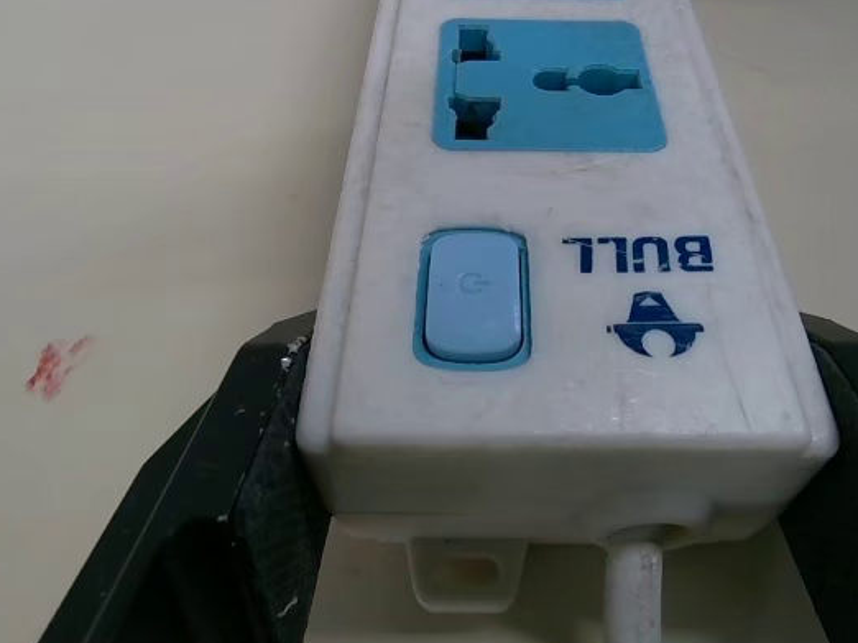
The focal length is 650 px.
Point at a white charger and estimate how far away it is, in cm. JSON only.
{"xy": [559, 354], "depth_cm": 7.0}
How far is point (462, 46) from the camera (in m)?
0.108
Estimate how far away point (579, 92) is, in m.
0.097
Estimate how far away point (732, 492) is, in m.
0.070
